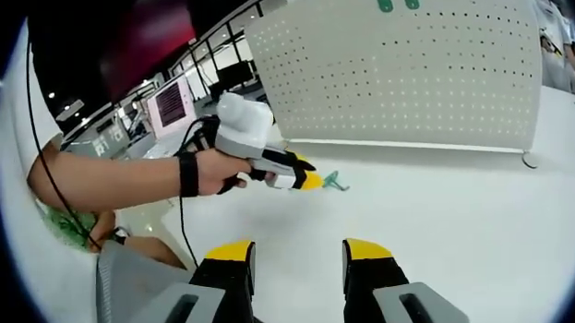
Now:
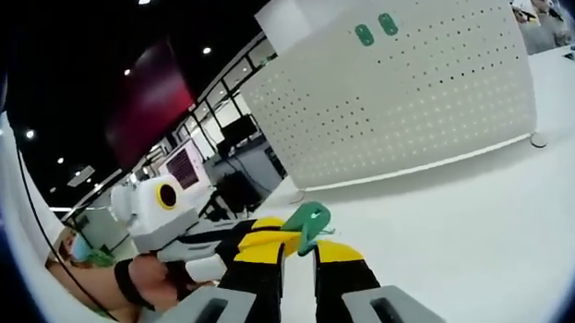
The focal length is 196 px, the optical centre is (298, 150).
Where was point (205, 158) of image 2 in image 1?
[196, 98]
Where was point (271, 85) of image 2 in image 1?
[277, 30]
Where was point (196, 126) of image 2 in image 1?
[192, 66]
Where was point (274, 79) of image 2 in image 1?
[281, 25]
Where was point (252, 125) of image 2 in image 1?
[249, 72]
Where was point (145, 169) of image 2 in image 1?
[134, 104]
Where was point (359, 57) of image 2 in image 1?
[374, 21]
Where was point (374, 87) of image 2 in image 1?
[381, 53]
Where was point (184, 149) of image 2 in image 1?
[176, 82]
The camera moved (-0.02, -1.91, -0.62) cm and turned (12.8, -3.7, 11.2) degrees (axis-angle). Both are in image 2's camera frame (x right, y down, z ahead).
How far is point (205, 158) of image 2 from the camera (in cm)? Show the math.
Match in image 1: (196, 98)
Lens distortion: too large to triangulate
Depth ≈ 538.7 cm
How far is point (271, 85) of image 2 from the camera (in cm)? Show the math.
Match in image 1: (277, 30)
Lens distortion: too large to triangulate
Depth ≈ 47.0 cm
